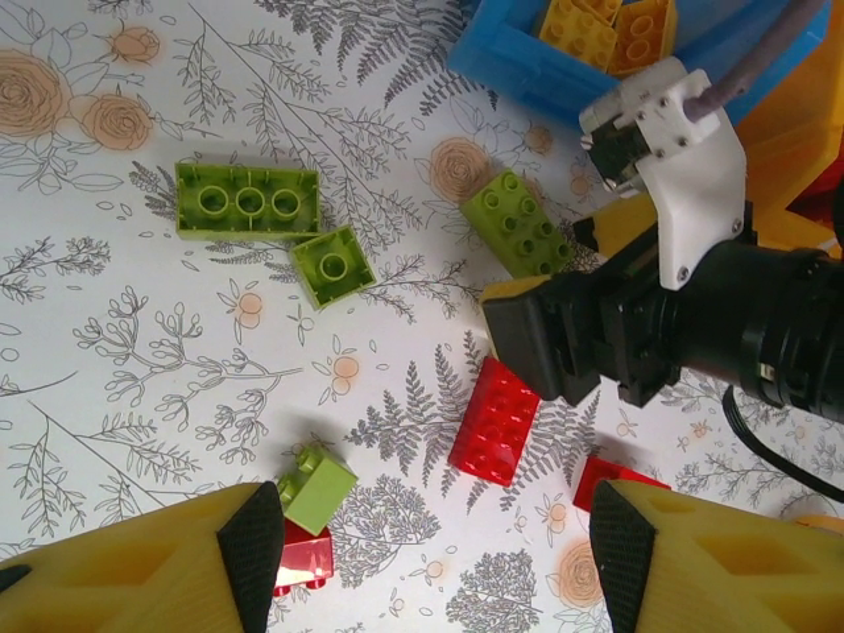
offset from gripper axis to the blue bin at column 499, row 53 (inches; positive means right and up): (+1, +3)
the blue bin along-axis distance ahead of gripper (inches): 8
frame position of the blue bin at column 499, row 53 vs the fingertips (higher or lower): higher
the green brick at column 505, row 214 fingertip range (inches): 9
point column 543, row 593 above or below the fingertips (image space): below
